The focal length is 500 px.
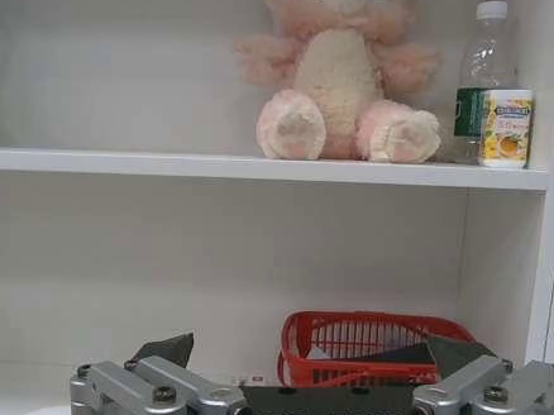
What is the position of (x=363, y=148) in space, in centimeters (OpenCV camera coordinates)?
(9.6, -6.5, 54.8)

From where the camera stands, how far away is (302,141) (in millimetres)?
508

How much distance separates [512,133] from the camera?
0.50 metres

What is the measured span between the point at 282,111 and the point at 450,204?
33.9 cm

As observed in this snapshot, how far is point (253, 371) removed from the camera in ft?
2.50

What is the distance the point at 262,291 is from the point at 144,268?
183mm

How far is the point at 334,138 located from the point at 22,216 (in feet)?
1.64

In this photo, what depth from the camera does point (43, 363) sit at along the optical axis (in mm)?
786

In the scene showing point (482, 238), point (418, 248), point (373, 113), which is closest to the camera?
point (373, 113)

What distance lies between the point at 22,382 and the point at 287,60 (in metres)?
0.60

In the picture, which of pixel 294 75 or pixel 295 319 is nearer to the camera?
pixel 294 75

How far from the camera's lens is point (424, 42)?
26.76 inches

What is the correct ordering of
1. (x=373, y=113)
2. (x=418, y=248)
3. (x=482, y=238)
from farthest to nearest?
(x=418, y=248)
(x=482, y=238)
(x=373, y=113)

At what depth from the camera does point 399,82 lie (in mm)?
594

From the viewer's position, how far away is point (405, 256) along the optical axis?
723 millimetres

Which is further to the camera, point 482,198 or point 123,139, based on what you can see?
point 123,139

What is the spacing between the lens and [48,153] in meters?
0.50

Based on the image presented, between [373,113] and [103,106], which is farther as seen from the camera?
[103,106]

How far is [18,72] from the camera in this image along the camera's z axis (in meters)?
0.73

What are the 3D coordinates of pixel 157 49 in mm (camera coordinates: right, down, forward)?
(-168, -222, 710)

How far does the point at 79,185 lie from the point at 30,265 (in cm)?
15.1

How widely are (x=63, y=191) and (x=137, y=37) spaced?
0.825 feet

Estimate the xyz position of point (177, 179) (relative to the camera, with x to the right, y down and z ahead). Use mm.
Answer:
(-145, -41, 732)
